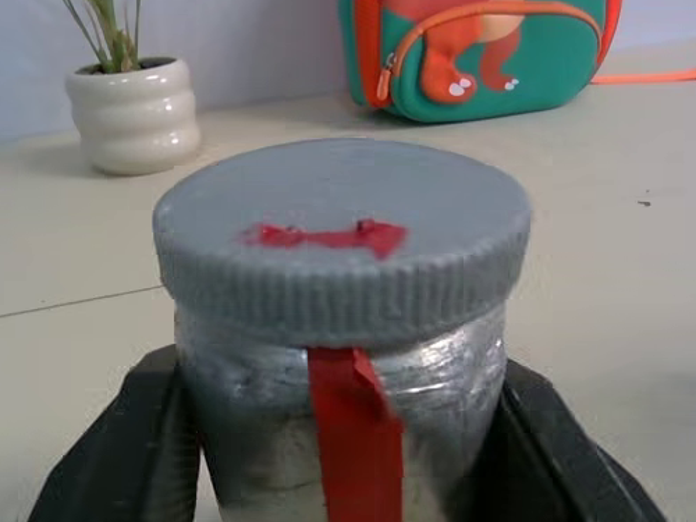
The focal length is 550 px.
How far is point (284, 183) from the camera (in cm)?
7.6
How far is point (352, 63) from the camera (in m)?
0.512
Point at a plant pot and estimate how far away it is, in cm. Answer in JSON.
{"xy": [132, 117], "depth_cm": 44.9}
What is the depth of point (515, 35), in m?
0.472
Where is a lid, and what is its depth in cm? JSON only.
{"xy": [340, 237], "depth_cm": 6.1}
